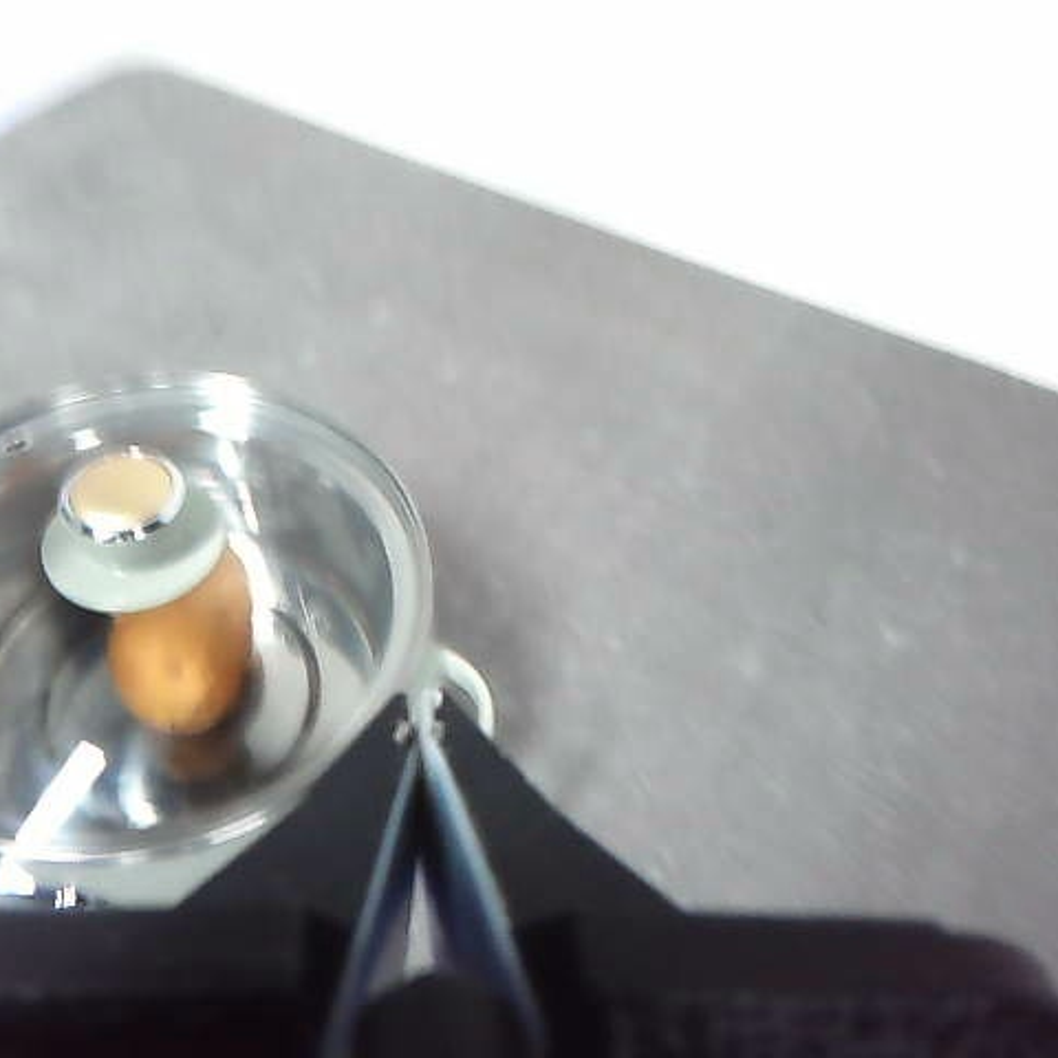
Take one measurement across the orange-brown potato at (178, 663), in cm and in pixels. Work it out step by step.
Real size ~ 6.6 cm
Endpoints: (121, 698), (251, 619)
Size in pixels = sqrt((251 - 121)**2 + (698 - 619)**2) = 152 px
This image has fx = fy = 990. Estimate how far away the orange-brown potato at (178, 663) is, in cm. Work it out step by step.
Distance = focal length * real size / size in pixels = 990 * 6.6 / 152 = 43.0 cm
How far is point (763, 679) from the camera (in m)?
0.546
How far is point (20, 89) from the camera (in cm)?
93.3
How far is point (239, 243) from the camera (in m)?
0.799
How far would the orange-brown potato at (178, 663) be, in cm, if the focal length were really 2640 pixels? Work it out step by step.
Distance = focal length * real size / size in pixels = 2640 * 6.6 / 152 = 114.6 cm
